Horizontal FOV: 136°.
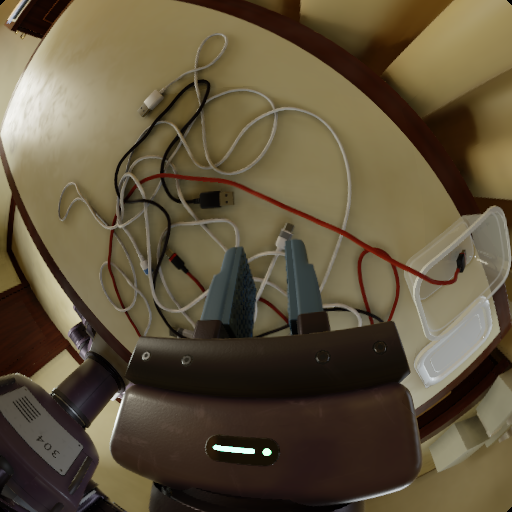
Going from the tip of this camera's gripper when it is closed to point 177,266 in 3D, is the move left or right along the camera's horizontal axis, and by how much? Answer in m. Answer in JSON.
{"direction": "left", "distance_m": 0.087}

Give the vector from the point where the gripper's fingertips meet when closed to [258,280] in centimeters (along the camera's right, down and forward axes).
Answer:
(-0.6, 1.5, 6.7)

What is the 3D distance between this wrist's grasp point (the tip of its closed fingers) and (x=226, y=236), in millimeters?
81

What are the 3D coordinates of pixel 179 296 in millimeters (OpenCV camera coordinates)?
(-84, 45, 225)

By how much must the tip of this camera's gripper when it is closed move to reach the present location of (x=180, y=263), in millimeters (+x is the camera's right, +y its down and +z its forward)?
(-84, 0, 76)

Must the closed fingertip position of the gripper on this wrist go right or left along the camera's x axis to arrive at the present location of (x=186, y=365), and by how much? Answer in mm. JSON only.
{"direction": "left", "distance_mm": 31}

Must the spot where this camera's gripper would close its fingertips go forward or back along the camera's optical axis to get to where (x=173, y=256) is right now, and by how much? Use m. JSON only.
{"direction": "forward", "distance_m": 0.075}

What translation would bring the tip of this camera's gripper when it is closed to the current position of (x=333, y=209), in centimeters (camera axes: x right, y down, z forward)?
(6.0, -4.8, 4.7)

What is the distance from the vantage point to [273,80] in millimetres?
153

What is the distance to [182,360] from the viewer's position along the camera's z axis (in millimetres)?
63

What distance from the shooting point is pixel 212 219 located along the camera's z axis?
193 mm

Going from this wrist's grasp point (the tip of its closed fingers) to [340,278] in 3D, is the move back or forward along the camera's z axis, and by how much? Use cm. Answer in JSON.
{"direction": "forward", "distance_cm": 6.2}

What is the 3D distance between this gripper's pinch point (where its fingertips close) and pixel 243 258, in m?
0.021

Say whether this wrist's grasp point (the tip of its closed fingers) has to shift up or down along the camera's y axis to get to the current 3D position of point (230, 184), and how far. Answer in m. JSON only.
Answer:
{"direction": "up", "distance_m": 0.066}

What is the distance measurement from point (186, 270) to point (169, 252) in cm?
2.6

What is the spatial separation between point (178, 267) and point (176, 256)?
0.45 inches

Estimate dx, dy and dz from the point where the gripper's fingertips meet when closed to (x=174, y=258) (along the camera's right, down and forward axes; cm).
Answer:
(-9.0, -0.5, 7.6)

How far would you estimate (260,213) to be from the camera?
0.619 feet

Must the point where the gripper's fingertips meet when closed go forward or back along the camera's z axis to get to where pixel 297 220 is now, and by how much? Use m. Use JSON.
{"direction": "forward", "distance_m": 0.055}
